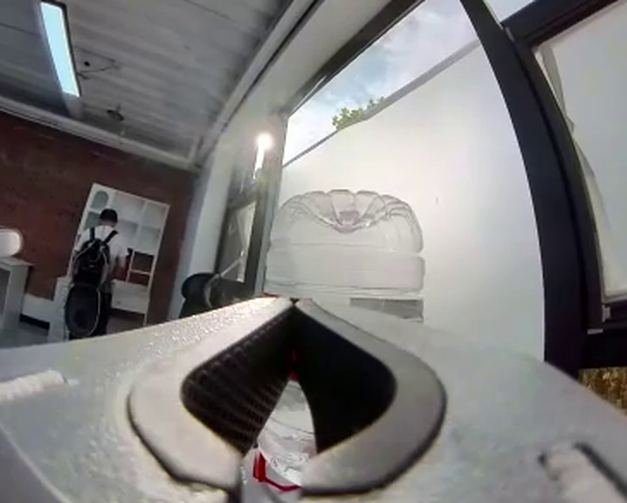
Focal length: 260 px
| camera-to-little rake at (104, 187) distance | Not found |
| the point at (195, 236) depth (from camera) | 2.49 m |
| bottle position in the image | (347, 238) |
